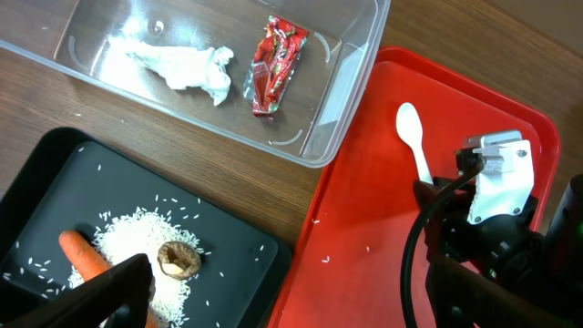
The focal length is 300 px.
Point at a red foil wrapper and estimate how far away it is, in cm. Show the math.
Location: (279, 64)
Edges: (253, 112), (290, 23)
Size in the image = sqrt((290 - 253)**2 + (112 - 23)**2) = 96 px
Real size ~ 11.0 cm
Depth = focal length * real size / size in the image = 300 * 11.0 / 96 = 34.4 cm
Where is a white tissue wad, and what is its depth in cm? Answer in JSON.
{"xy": [187, 66], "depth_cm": 30.0}
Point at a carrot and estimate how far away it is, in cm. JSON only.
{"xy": [81, 259], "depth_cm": 29.0}
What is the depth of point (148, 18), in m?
0.328
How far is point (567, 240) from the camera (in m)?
0.179
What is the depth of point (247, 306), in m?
0.336
